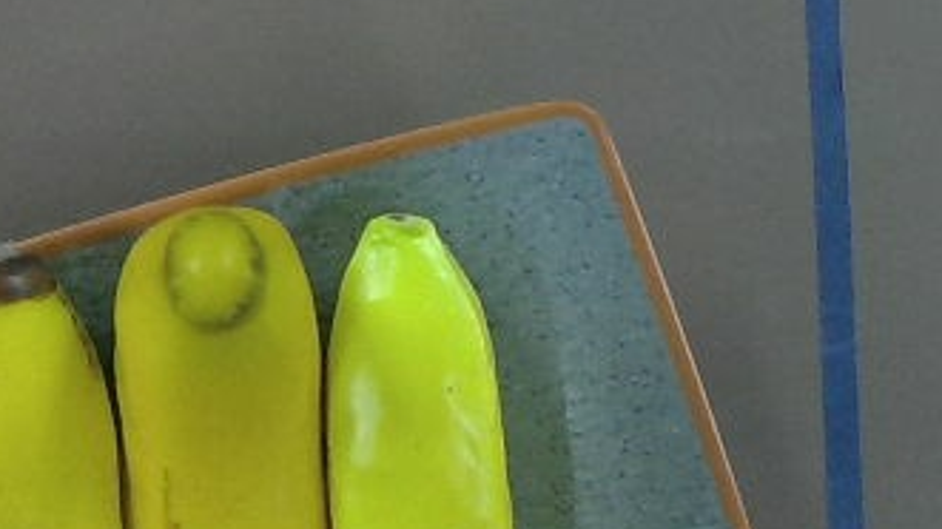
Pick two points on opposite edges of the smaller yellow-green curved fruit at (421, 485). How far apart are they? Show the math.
Actual size ≈ 3.3 cm
Edges: (332, 494), (505, 478)
Size in pixels = √((505 - 332)² + (494 - 478)²) = 174 px
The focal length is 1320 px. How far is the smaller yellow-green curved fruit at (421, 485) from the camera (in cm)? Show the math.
Distance from the camera = focal length · actual size / size in pixels = 1320 · 3.3 / 174 = 25.0 cm
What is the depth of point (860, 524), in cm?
34.7
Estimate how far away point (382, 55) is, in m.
0.33
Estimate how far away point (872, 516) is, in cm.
34.8
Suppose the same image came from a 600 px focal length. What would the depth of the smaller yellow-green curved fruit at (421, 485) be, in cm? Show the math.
Distance from the camera = focal length · actual size / size in pixels = 600 · 3.3 / 174 = 11.4 cm
